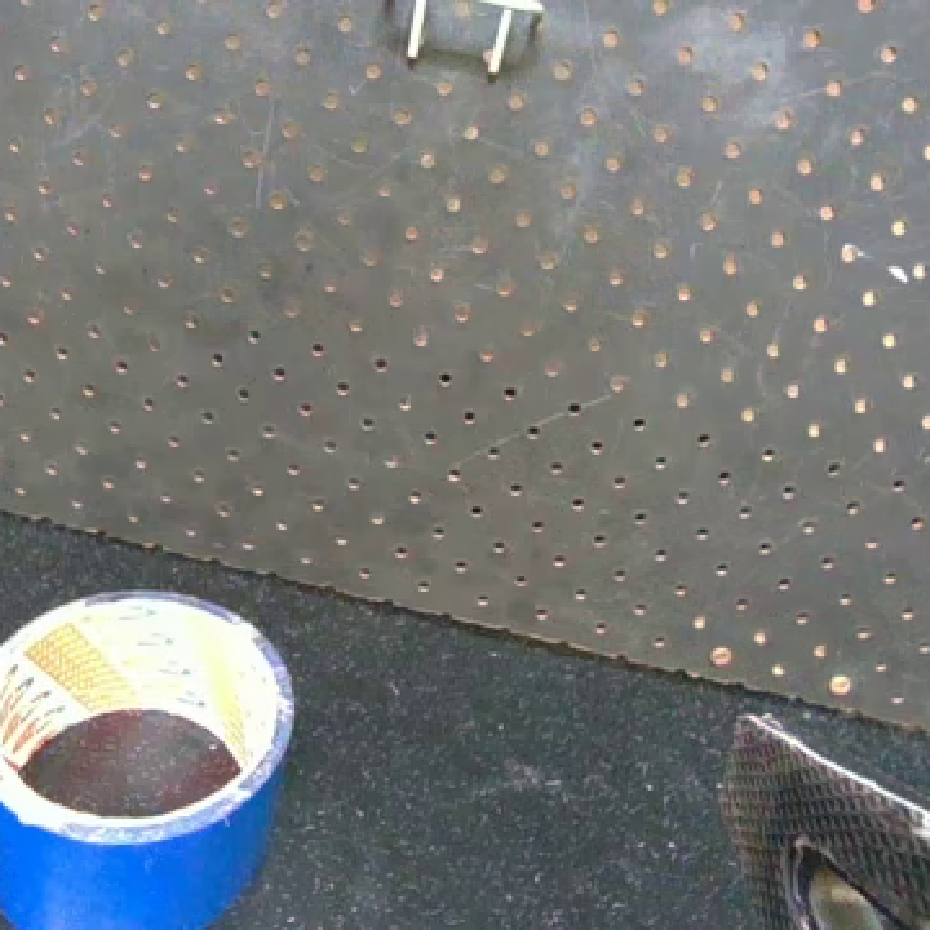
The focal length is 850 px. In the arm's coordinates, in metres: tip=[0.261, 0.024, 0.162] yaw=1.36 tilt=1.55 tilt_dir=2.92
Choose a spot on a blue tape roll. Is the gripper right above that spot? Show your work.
Blue tape roll: at (130, 760)
Going straight down, the gripper lands: below the picture
Offset right in the picture ≈ -0.044 m
Offset up in the picture ≈ 0.121 m
Picture right, in the arm's axes = (cos(yaw), sin(yaw)) = (cos(1.36), sin(1.36)) = (0.209, 0.978)
Picture up, in the arm's axes = (-sin(yaw), cos(yaw)) = (-0.978, 0.209)
Move = offset right · picture right + offset up · picture up = -0.044 · (0.209, 0.978) + 0.121 · (-0.978, 0.209) = (-0.128, -0.018) m
Goal = tip + move = (0.261, 0.024) + (-0.128, -0.018) = (0.133, 0.006) m
Distance to move = √((-0.128)² + (-0.018)²) = 0.129 m
Lined up (within 0.02 m)? 0.129 ≥ 0.02, so no
